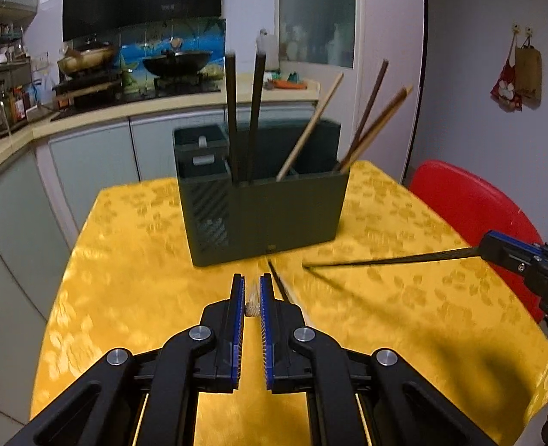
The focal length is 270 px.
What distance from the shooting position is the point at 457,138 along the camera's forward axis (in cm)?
166.8

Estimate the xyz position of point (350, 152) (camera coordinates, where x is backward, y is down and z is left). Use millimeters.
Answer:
(-320, -89, -99)

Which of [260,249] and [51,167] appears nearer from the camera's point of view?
[260,249]

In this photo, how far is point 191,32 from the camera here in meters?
1.11

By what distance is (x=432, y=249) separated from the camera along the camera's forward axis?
380mm

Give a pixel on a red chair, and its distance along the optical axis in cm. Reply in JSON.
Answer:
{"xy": [474, 212], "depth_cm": 69.4}

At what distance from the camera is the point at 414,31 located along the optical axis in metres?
0.68

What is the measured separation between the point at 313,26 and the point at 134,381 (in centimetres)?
125.7

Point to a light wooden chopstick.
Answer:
(252, 309)

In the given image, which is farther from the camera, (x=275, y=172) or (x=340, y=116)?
(x=340, y=116)

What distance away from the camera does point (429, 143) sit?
1969mm

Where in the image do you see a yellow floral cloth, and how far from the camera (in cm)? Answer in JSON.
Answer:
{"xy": [151, 272], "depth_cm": 31.6}

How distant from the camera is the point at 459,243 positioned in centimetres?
39.5

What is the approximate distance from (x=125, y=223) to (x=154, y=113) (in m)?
0.63

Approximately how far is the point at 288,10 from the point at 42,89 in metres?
1.38

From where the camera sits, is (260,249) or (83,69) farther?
(83,69)

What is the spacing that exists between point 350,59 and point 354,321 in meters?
0.84

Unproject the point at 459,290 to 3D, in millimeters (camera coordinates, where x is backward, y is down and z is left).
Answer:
(-306, 98, -273)

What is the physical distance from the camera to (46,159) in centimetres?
74.0

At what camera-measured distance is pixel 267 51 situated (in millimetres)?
1221
